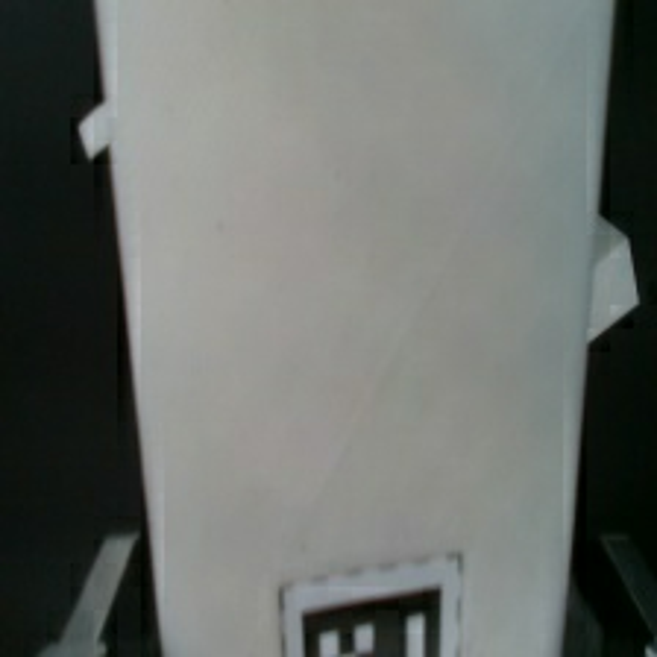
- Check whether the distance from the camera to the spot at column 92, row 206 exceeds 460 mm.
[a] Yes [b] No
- b
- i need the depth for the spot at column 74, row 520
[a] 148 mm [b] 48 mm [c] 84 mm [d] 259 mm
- d
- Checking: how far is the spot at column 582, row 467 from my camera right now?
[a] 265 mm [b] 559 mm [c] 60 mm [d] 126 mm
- a
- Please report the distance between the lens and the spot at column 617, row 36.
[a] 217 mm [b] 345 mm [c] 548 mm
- a
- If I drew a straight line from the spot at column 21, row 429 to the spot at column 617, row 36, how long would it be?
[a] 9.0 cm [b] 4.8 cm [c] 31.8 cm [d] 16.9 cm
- c
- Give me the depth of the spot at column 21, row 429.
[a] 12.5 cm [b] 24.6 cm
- b
